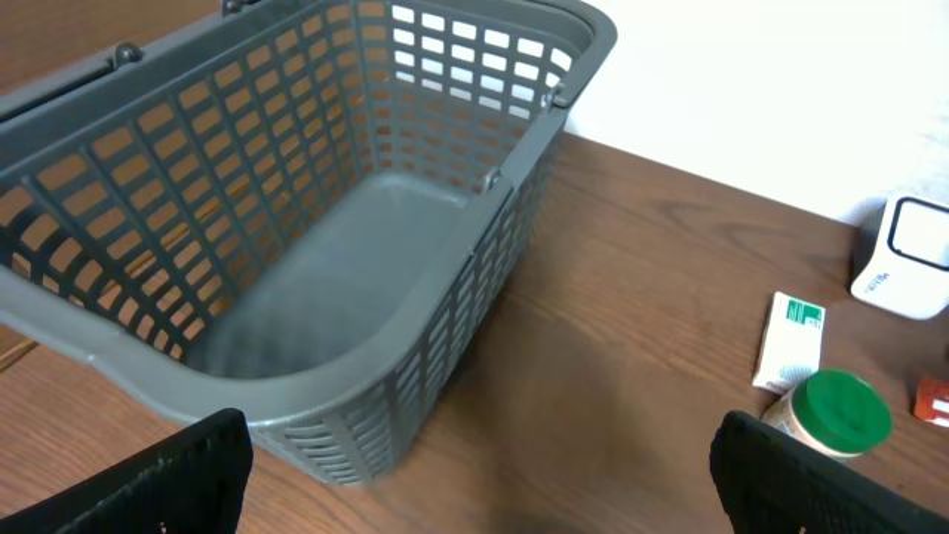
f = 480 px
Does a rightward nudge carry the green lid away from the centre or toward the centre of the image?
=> away from the centre
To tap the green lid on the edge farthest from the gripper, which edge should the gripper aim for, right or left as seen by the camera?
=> right
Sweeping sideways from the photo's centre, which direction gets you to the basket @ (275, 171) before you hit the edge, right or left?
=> left
